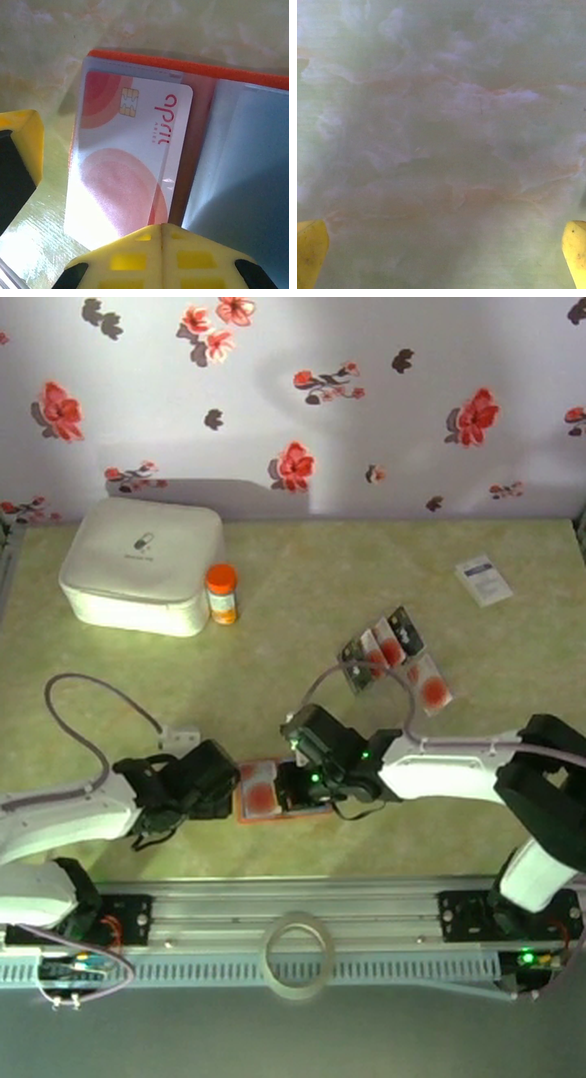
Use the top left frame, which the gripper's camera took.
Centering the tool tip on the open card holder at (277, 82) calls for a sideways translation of 38 millimeters right.
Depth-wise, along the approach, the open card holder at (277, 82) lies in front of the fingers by 11 millimeters.
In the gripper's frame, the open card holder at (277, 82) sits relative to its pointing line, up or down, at 58 millimeters up.
